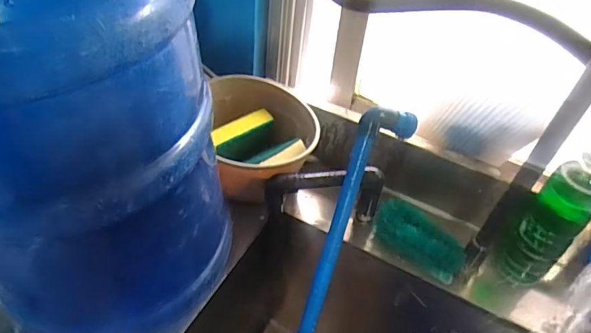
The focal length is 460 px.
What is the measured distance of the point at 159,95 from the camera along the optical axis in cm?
33.4

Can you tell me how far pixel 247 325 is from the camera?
787mm

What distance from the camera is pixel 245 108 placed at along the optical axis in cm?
68.2

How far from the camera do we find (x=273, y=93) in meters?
0.666

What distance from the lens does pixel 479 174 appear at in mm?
590

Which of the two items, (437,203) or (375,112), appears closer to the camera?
(375,112)

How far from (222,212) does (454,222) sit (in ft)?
1.061

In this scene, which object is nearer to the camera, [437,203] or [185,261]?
[185,261]

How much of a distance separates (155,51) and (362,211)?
397 millimetres

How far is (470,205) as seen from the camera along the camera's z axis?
2.093 feet

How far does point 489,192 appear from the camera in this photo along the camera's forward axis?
58.8cm

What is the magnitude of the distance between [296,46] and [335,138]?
0.607 ft

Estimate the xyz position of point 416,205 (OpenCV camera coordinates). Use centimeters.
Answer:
(16.9, 5.5, 64.1)

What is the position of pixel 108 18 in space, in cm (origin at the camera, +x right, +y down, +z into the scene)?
(-11.0, -8.8, 27.1)

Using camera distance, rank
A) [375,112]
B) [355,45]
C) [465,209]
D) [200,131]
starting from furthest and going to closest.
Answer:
1. [355,45]
2. [465,209]
3. [375,112]
4. [200,131]

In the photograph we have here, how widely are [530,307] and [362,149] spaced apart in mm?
291

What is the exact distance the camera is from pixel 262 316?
835 mm

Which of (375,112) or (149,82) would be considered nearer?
(149,82)

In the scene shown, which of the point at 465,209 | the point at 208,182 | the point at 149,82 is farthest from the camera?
the point at 465,209

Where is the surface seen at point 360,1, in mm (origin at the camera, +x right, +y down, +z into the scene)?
(94, -238, 660)

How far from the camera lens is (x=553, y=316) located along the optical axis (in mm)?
560

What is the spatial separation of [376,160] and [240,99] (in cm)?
21.8

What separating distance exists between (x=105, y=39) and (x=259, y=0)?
40.0 centimetres
